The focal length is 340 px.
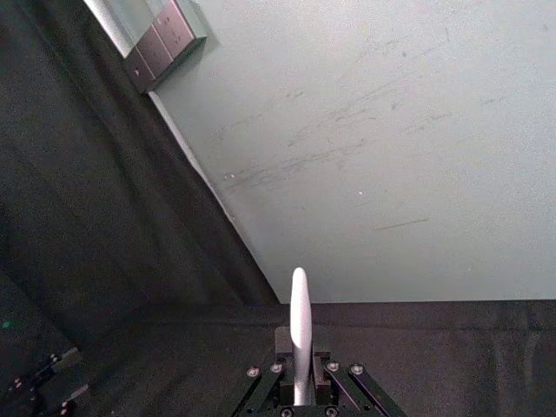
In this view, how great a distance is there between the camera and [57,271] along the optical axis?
782mm

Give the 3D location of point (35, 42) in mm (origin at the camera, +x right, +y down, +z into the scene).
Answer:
(-542, -375, 760)

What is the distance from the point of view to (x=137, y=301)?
88.6 centimetres

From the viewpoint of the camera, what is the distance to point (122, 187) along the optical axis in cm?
86.3

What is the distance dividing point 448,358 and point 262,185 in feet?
1.989

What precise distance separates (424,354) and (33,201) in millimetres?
826

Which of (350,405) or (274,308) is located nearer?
(350,405)

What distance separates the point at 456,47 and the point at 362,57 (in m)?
0.144

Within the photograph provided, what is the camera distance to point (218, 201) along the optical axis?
3.133 ft

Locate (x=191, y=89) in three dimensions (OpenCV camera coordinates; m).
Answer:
(-0.204, -0.286, 0.812)

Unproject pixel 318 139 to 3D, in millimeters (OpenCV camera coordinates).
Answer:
(84, -144, 704)

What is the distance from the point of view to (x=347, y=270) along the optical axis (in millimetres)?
845

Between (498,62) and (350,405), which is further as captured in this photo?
(498,62)

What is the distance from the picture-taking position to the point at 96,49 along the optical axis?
0.817 m

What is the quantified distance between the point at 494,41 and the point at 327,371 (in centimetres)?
54.1

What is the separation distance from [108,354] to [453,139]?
2.550ft

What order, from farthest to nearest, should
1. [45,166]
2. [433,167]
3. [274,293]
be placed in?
[274,293]
[45,166]
[433,167]

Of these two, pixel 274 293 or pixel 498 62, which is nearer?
pixel 498 62

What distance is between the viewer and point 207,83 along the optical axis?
78.0cm

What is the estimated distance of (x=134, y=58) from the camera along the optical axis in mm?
809

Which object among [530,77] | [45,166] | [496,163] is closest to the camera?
[530,77]

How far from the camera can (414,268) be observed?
0.740 metres

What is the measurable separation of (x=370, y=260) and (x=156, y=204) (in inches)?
22.09
